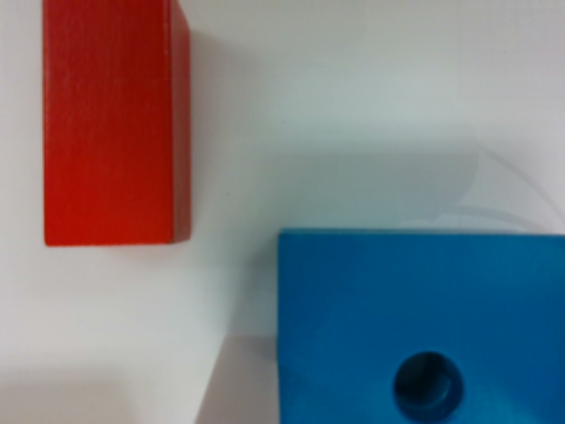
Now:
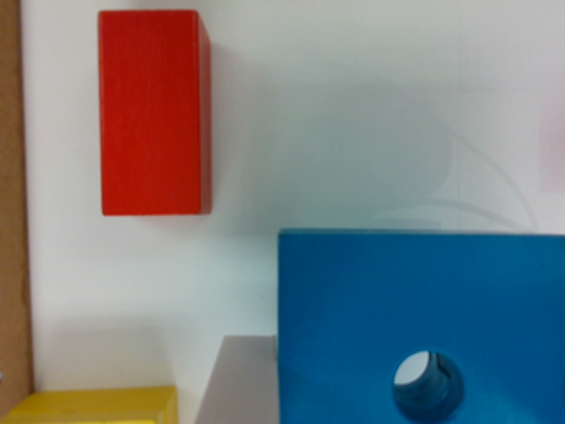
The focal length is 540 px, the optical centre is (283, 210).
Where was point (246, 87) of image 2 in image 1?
[232, 85]
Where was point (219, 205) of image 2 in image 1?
[199, 231]
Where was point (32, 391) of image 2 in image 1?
out of view
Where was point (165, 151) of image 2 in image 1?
[127, 162]
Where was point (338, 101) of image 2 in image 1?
[345, 103]
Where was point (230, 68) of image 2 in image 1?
[213, 62]
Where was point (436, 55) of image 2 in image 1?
[464, 48]
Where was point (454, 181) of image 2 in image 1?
[487, 200]
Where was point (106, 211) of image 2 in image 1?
[50, 240]
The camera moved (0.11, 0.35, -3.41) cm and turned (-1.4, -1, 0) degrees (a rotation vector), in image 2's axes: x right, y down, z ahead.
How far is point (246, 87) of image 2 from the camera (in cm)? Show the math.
Match in image 1: (232, 85)
Lens distortion: small
Corrected for the turn = (232, 85) rotated by (1.4, 1, 0) degrees = (241, 71)
Shift in y = 71 - 87 = -16 px
Pixels from centre = 71 - 210 = -139 px
Depth = (focal length * move down - pixels from centre * move ahead) / shift = (540 * 0.35 - (-139) * (-3.41)) / (-16) = (189 - 473.99) / (-16) = -284.99 / (-16) = 17.8 cm
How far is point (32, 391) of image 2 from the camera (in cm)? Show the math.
Match in image 1: out of view, so can't triangulate
Estimated depth: about 18.5 cm
